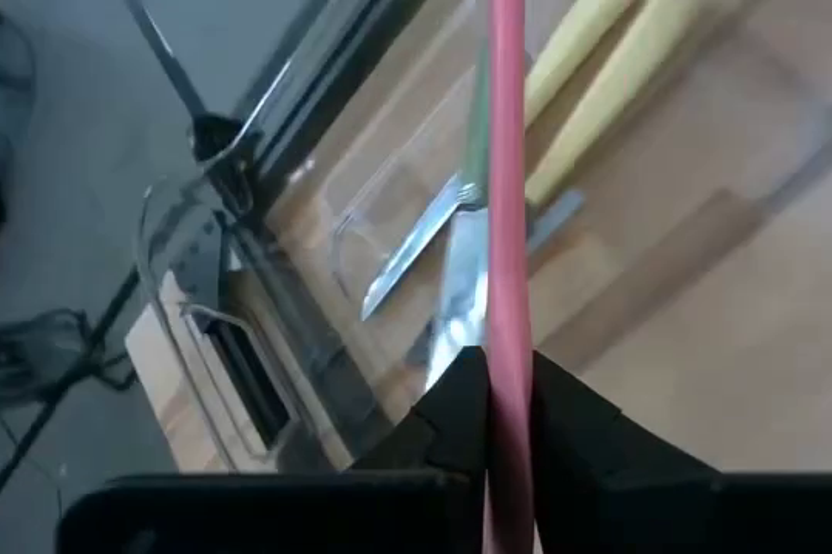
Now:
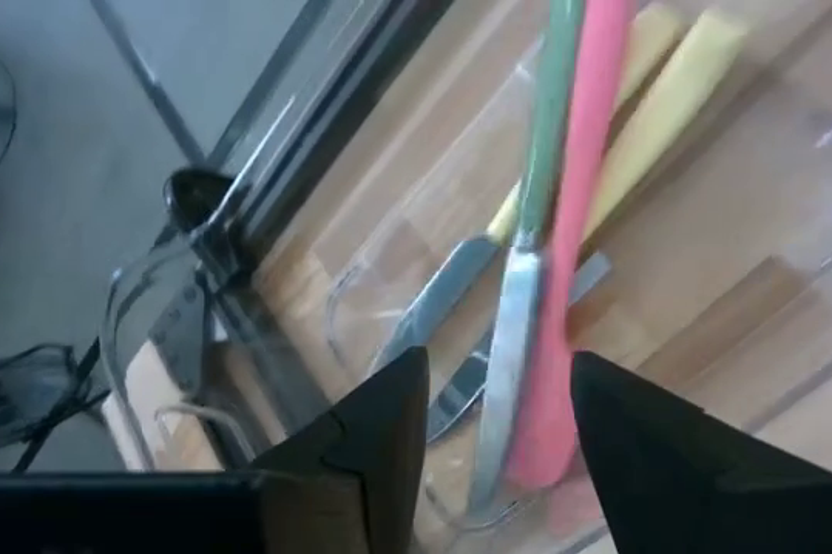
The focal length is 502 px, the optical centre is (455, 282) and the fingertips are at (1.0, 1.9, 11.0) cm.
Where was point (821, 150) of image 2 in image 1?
[779, 93]
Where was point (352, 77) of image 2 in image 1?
[353, 40]
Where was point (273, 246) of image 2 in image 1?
[286, 187]
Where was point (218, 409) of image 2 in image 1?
[236, 318]
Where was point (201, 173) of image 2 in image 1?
[219, 119]
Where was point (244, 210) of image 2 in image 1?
[258, 156]
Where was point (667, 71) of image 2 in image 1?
[633, 30]
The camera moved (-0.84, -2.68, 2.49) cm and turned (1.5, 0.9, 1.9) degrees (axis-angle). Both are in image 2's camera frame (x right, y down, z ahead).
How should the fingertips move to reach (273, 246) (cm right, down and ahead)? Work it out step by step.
Match in image 1: (286, 187)
Lens distortion: small
With the camera's turn undone = (286, 187) rotated by (-1.5, -0.9, -1.9) degrees = (275, 206)
Parallax in y = 206 - 246 = -40 px
Pixels from centre = 206 - 282 = -76 px
Depth = (focal length · move down - pixels from centre · move ahead) / parallax = (502 · (-2.68) - (-76) · 2.49) / (-40) = (-1345.36 - (-189.24)) / (-40) = -1156.12 / (-40) = 28.9 cm
Right of the camera = (x - centre x) · depth / focal length = (273 - 455) · 28.9 / 502 = -10.5 cm
Down from the camera = (y - centre y) · depth / focal length = (246 - 282) · 28.9 / 502 = -2.1 cm
From the fingertips = (right, down, depth) - fingertips = (-10.5, -2.1, 28.9) - (1.0, 1.9, 11.0) = (-11.5, -4.0, 17.9) cm
Between the fingers? no
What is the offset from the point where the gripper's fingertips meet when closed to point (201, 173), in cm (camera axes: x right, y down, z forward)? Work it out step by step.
Match in image 1: (219, 119)
Lens distortion: small
With the camera's turn undone = (219, 119) rotated by (-1.5, -0.9, -1.9) degrees = (206, 140)
Parallax in y = 140 - 173 = -33 px
Pixels from centre = 140 - 282 = -142 px
Depth = (focal length · move down - pixels from centre · move ahead) / parallax = (502 · (-2.68) - (-142) · 2.49) / (-33) = (-1345.36 - (-353.58)) / (-33) = -991.78 / (-33) = 30.1 cm
Right of the camera = (x - centre x) · depth / focal length = (201 - 455) · 30.1 / 502 = -15.2 cm
Down from the camera = (y - centre y) · depth / focal length = (173 - 282) · 30.1 / 502 = -6.5 cm
From the fingertips = (right, down, depth) - fingertips = (-15.2, -6.5, 30.1) - (1.0, 1.9, 11.0) = (-16.2, -8.4, 19.1) cm
Between the fingers? no
